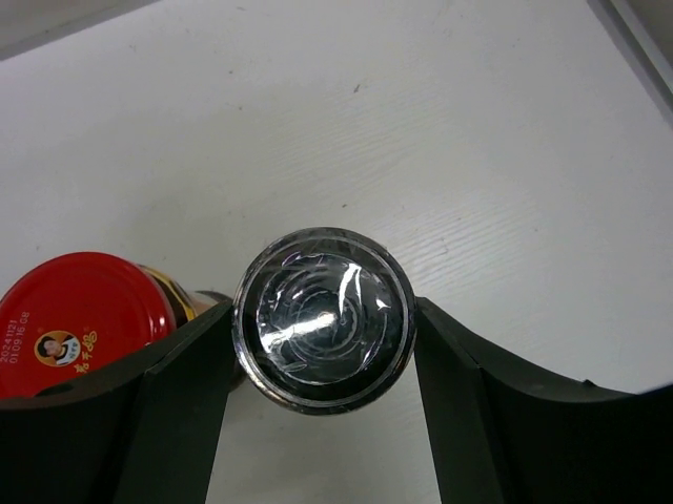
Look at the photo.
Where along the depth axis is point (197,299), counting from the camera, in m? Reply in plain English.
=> Along the camera's viewing axis, point (197,299) is 0.183 m out.
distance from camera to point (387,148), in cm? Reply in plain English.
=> From the viewpoint of this photo, point (387,148) is 29.0 cm away.
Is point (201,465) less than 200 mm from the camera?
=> Yes.
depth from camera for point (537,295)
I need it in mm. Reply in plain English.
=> Looking through the camera, point (537,295) is about 264 mm away.
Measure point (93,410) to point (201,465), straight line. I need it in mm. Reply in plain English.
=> In the real scene, point (93,410) and point (201,465) are separated by 55 mm, point to point.
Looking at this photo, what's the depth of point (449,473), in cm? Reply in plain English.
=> The z-distance from the camera to point (449,473) is 10.0 cm.
